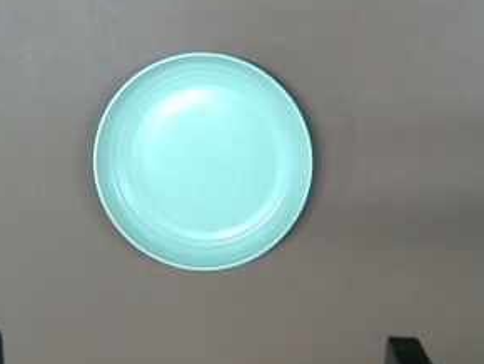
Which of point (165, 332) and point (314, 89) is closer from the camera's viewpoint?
point (314, 89)

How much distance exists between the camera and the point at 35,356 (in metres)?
0.653

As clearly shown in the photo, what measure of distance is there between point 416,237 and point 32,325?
0.381 meters

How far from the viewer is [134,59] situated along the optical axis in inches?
23.50

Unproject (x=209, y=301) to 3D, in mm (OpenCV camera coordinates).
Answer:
(-32, 114, 636)

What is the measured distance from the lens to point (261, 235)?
0.605 meters

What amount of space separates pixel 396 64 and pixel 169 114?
0.704ft

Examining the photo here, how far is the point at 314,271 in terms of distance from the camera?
0.627 metres

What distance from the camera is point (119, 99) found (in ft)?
1.912

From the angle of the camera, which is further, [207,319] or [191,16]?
[207,319]

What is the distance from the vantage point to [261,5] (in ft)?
1.917

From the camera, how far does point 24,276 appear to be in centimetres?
63.8

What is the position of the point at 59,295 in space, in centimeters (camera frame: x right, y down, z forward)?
(-17.8, 10.9, 64.0)

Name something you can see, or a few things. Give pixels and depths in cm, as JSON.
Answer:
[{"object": "green plate", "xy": [204, 159], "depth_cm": 60.6}]

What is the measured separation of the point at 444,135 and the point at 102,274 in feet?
1.151

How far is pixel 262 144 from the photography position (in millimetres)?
601

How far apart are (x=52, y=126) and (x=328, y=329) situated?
0.328 m
